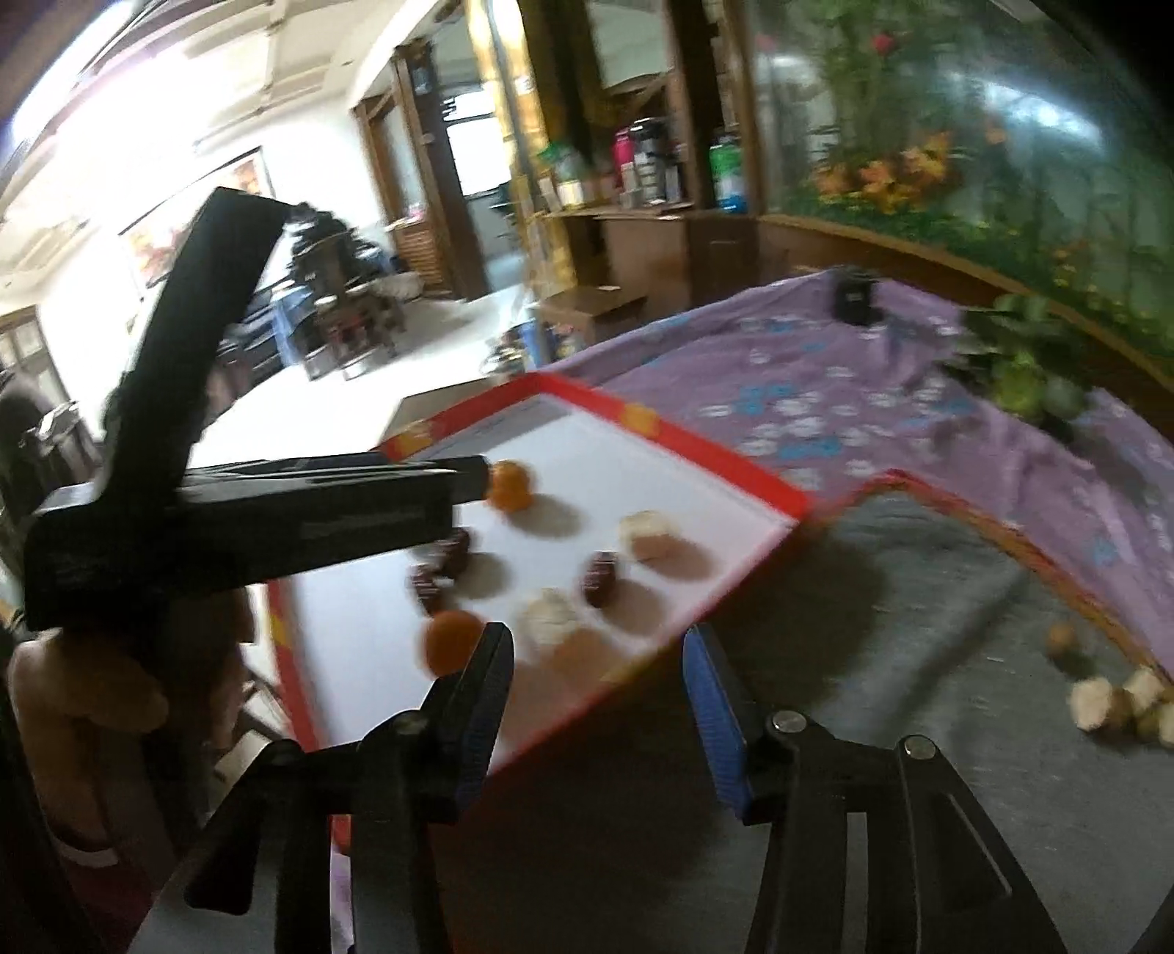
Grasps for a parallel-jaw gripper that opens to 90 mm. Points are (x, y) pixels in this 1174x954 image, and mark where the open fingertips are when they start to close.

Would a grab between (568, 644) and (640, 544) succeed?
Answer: No

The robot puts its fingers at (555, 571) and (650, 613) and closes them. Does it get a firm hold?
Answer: Yes

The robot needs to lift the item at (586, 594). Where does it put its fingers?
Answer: [[565, 580], [641, 597]]

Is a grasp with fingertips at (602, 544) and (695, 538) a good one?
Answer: Yes

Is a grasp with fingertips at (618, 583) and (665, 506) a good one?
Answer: No

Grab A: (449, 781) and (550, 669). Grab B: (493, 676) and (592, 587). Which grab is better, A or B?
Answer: B

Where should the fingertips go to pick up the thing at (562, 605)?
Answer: [[517, 671], [598, 612]]

